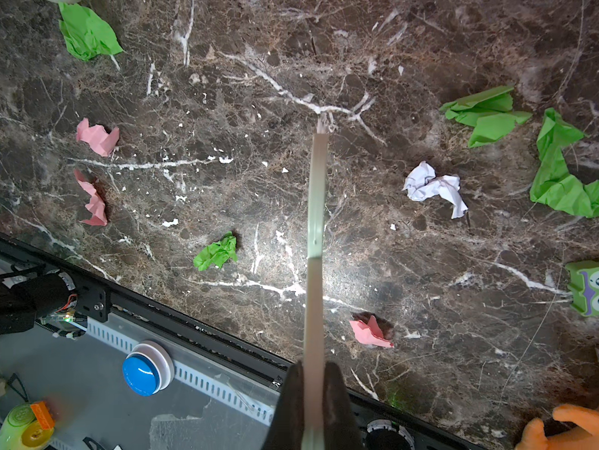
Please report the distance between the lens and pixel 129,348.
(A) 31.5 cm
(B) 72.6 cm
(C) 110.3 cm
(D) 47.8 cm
D

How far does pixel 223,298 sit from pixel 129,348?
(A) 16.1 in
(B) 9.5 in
B

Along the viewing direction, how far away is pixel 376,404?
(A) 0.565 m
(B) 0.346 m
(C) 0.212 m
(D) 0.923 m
B

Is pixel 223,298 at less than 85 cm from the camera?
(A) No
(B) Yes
B

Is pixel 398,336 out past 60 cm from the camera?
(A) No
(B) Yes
A

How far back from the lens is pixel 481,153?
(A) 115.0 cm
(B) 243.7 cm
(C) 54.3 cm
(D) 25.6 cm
D

